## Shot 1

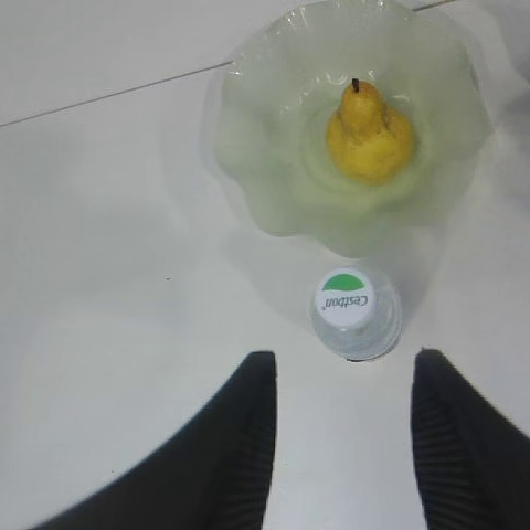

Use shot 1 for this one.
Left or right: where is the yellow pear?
right
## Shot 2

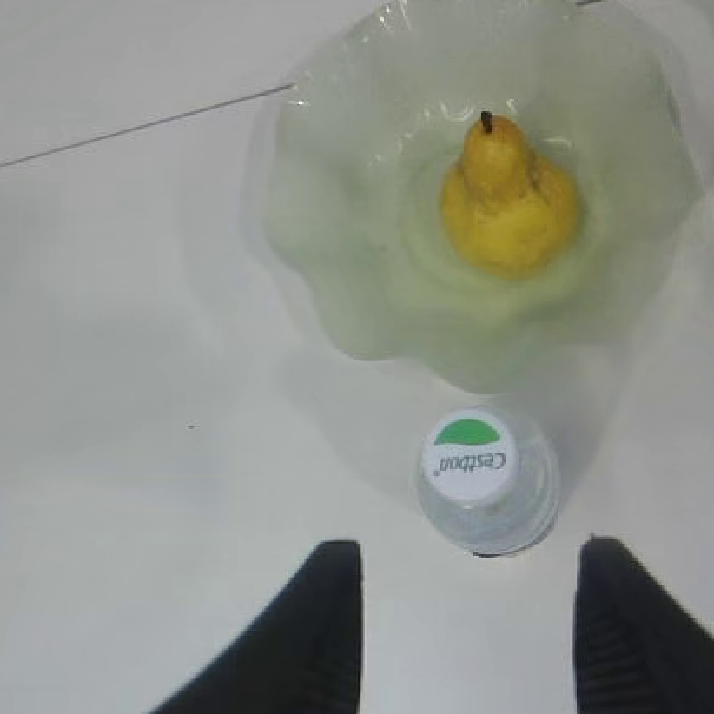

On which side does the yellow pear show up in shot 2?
right
